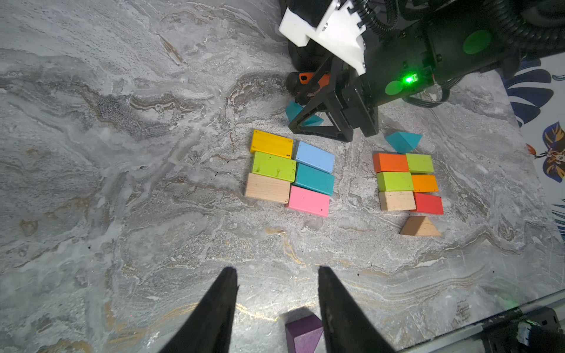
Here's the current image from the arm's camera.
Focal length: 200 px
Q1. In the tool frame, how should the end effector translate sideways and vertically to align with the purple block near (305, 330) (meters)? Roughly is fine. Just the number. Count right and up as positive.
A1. [0.03, -0.17]

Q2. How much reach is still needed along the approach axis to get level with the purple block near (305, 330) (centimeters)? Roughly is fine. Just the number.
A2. 6

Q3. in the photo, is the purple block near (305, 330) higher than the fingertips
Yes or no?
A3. no

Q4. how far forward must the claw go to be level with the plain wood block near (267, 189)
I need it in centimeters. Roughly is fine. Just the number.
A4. 16

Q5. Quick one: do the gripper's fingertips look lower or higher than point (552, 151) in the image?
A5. lower

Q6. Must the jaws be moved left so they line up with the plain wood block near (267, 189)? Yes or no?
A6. yes

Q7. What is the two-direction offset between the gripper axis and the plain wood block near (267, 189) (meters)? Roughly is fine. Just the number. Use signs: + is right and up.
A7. [-0.01, -0.06]

